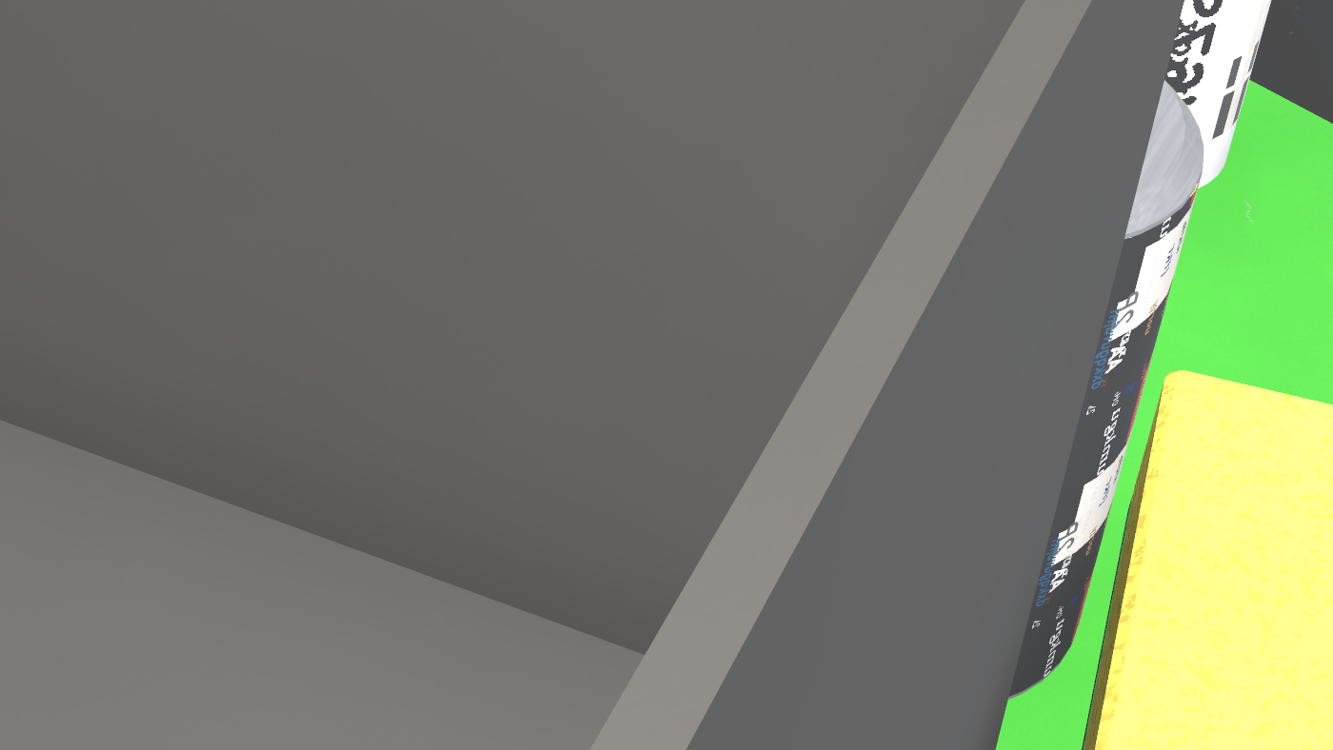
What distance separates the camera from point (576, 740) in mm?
460

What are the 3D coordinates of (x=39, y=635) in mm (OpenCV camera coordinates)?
(-119, 49, 469)

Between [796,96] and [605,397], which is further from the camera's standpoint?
[605,397]

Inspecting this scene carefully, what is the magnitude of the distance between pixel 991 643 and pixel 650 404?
81 millimetres

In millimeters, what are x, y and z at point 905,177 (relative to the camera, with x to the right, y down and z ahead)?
(37, -31, 384)

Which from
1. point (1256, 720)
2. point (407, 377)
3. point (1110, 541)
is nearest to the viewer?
point (1256, 720)

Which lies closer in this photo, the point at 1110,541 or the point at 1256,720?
the point at 1256,720

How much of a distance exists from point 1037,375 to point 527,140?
0.117 m

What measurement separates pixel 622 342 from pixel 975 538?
124 mm

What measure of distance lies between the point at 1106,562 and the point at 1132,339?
10.1cm

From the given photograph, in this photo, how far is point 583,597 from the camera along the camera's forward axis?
474 millimetres

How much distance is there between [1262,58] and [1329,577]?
15.17 inches

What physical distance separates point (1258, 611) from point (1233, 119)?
0.191 m

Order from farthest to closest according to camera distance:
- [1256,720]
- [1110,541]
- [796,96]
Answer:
[1110,541]
[1256,720]
[796,96]

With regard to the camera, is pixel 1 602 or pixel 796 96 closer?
pixel 796 96

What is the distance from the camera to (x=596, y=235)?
416 mm

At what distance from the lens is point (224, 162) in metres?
0.440

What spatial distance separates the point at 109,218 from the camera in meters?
0.461

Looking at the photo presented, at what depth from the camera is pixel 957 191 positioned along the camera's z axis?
0.765 feet

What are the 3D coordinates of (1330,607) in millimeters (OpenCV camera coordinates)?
(120, 42, 448)

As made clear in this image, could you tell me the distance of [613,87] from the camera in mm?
395

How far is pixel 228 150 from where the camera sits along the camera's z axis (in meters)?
0.438

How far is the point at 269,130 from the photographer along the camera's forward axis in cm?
43.1
